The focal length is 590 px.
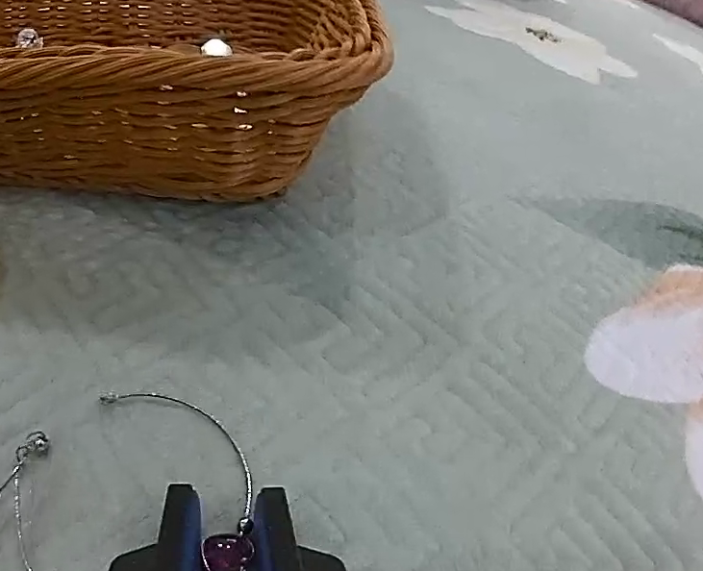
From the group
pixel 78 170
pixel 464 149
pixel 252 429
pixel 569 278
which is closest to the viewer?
pixel 252 429

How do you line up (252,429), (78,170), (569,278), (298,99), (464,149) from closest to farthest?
(252,429)
(298,99)
(78,170)
(569,278)
(464,149)

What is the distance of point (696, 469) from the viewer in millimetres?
157

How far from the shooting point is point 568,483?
0.14 metres

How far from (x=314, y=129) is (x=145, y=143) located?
5.3cm

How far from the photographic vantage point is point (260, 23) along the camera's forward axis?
294 mm

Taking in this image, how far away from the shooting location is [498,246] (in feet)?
0.71

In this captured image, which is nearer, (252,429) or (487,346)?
(252,429)

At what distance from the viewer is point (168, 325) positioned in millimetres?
160

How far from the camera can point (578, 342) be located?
0.612ft

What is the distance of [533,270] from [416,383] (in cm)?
7.6

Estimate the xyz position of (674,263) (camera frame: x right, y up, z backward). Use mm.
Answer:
(147, 14, -239)

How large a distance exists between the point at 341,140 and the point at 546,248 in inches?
3.89

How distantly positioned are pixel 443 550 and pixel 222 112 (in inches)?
5.12

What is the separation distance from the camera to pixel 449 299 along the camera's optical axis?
190mm

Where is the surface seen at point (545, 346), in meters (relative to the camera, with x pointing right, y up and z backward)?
(0.063, -0.018, -0.182)

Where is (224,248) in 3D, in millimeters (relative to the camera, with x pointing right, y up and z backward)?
(-41, 12, -189)

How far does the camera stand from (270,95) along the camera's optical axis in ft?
0.52

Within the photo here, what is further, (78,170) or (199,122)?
(78,170)

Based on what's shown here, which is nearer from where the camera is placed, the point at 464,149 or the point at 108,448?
the point at 108,448

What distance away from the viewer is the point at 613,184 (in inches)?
11.08

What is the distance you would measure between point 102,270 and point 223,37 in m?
0.18

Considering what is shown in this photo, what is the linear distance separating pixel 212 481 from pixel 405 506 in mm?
46
